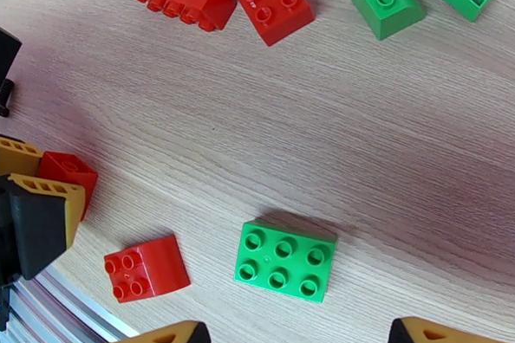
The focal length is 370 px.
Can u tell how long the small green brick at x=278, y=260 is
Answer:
4.7 centimeters
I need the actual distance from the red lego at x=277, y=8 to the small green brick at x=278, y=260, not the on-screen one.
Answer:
13.1 centimeters
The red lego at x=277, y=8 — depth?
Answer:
18.6 centimeters
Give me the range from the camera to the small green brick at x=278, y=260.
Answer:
17.5 centimeters
